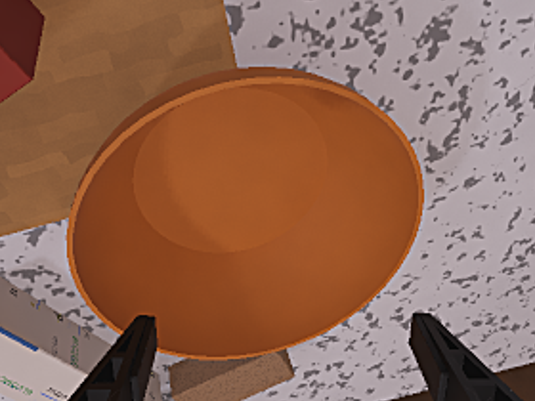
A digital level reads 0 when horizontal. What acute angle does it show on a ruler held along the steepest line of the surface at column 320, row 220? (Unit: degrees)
50
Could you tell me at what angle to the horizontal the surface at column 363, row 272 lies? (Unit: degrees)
74
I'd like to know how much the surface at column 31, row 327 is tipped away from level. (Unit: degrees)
90
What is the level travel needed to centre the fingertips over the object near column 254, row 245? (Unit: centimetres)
1.9
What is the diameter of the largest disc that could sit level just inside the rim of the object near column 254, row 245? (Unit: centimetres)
15.8
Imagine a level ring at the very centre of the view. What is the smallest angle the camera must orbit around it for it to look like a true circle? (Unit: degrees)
39
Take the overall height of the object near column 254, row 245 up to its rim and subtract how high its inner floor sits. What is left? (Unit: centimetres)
5.4
